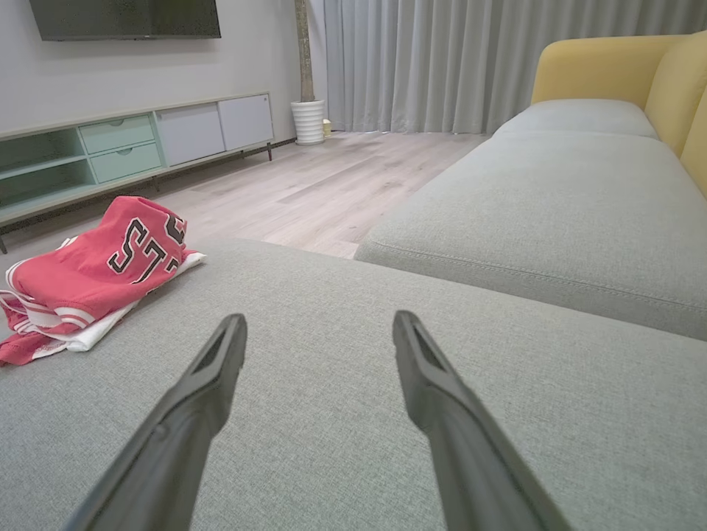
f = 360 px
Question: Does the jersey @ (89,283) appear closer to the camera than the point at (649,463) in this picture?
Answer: No

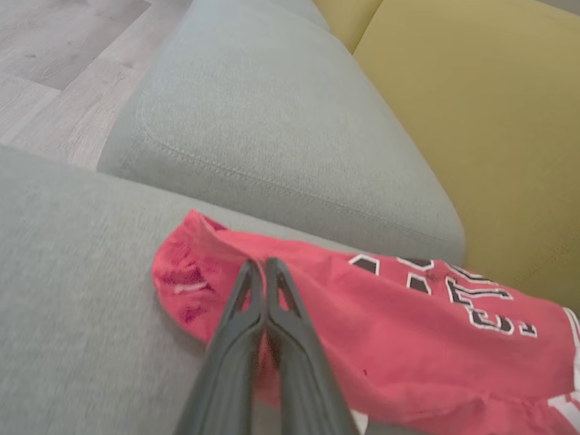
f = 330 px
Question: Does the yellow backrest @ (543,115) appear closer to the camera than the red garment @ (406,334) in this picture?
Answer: No

